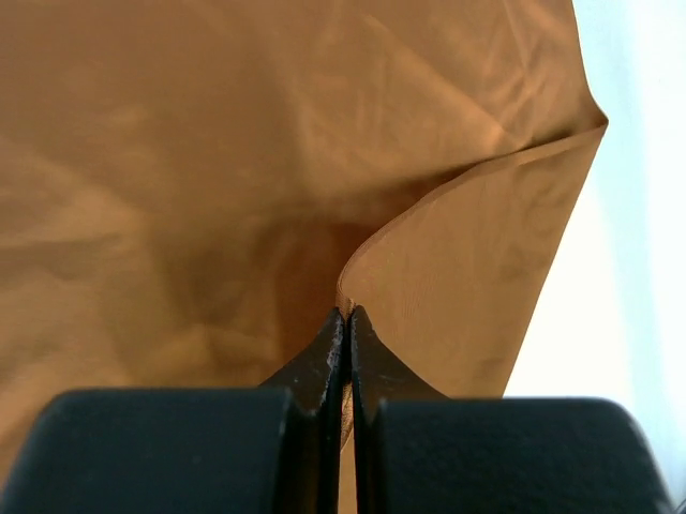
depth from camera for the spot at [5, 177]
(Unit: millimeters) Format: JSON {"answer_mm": 164}
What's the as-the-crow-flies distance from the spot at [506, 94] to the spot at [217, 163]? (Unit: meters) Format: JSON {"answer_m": 0.205}
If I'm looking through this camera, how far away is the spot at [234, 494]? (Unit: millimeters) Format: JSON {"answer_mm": 30}
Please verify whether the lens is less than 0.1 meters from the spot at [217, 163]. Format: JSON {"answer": false}
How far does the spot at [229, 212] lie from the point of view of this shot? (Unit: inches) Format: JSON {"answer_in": 8.1}
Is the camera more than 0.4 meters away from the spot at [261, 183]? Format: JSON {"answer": false}
